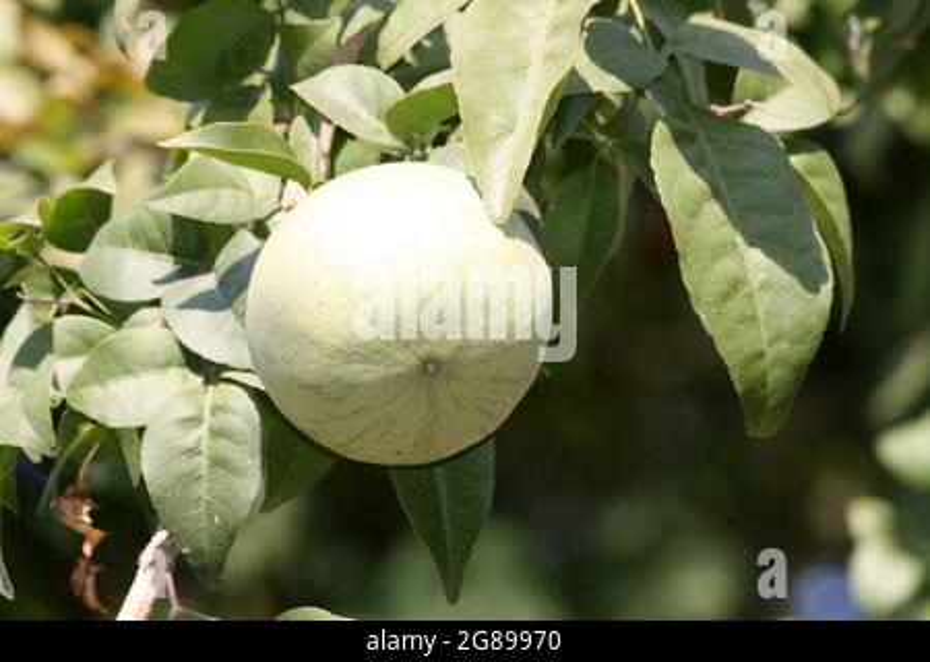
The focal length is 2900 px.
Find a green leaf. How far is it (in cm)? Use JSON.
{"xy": [745, 255], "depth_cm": 81.1}
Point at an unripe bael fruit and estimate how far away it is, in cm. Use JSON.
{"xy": [399, 278], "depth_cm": 75.7}
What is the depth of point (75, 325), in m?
0.858
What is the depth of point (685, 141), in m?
0.835
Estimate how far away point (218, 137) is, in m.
0.805
